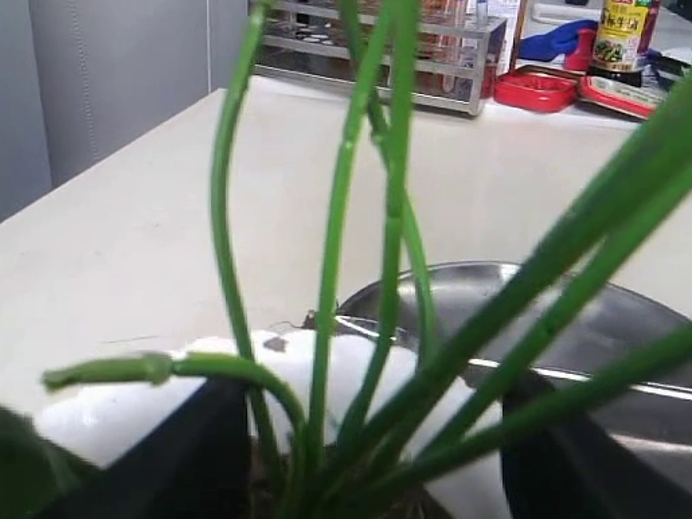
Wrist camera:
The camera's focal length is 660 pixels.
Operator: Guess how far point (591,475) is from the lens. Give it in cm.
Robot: 8.1 centimeters.
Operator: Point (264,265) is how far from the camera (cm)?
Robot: 40.1 centimeters.
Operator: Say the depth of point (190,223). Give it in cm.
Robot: 44.6 centimeters.
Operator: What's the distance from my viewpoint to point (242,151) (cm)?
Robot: 57.8 centimeters.
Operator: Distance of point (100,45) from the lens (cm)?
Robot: 102.9 centimeters.
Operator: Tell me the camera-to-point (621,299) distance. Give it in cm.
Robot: 34.6 centimeters.
